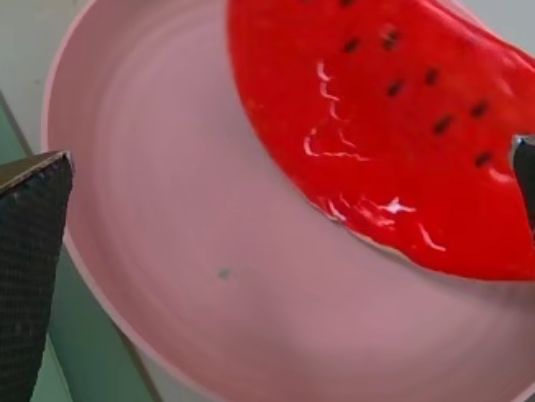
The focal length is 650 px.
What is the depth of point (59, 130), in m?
0.21
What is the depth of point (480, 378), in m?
0.20
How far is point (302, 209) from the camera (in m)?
0.23
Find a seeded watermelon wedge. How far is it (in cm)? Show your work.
Pixel: (383, 99)
Edges: (366, 238), (497, 38)
Size in the image = sqrt((497 - 366)**2 + (238 - 38)**2) = 239 px
Actual size ~ 7.8 cm
Distance = focal length * actual size / size in the image = 650 * 7.8 / 239 = 21.2 cm
